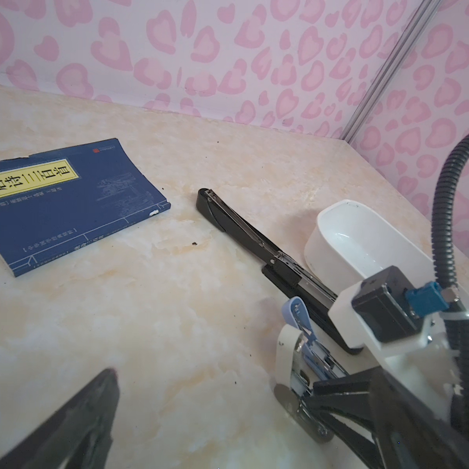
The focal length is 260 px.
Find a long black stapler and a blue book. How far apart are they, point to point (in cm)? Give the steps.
Long black stapler: pixel (286, 274), depth: about 34.3 cm
Blue book: pixel (49, 202), depth: about 29.2 cm
Gap in the image plane: about 28.4 cm
Depth gap = 34.3 - 29.2 = 5.1 cm
Distance = sqrt(gap in the image plane^2 + depth gap^2) = sqrt(28.4^2 + 5.1^2) = 28.9 cm
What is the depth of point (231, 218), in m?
0.364
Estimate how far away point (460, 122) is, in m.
0.665
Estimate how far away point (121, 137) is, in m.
0.442
